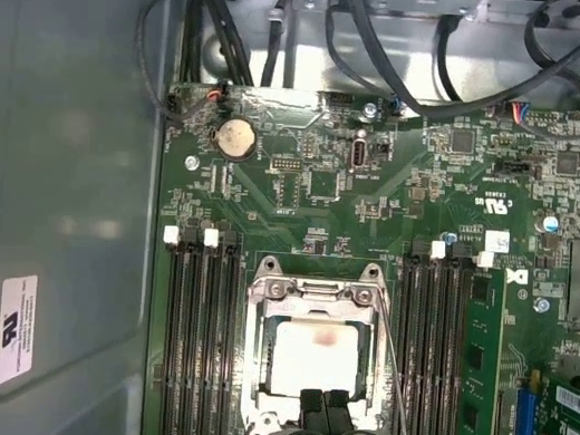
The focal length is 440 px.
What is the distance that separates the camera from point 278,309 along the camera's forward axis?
23.0 cm

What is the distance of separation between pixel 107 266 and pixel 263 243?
0.08 metres

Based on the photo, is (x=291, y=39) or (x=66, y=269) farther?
(x=291, y=39)

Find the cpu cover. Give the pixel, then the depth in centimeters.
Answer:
(308, 291), 23.1 centimeters

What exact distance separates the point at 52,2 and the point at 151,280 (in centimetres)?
14.3

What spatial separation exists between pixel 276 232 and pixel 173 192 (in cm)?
6.0

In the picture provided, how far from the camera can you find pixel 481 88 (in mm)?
255

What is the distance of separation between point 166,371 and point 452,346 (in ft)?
0.50

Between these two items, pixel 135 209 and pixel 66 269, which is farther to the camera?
pixel 135 209

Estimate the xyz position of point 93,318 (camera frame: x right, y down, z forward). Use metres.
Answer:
(-0.080, 0.041, 0.180)

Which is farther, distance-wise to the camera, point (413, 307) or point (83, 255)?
point (413, 307)

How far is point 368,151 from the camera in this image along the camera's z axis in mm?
241

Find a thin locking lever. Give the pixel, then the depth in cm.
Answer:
[396,384], 22.9 cm

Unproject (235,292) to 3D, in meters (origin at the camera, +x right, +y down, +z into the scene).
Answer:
(-0.029, 0.040, 0.236)

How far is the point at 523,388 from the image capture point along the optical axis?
0.23 m

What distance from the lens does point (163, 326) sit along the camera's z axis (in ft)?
0.78

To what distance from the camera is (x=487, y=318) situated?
21.0cm

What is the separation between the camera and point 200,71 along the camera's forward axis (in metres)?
0.26

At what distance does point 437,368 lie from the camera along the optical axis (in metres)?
0.23
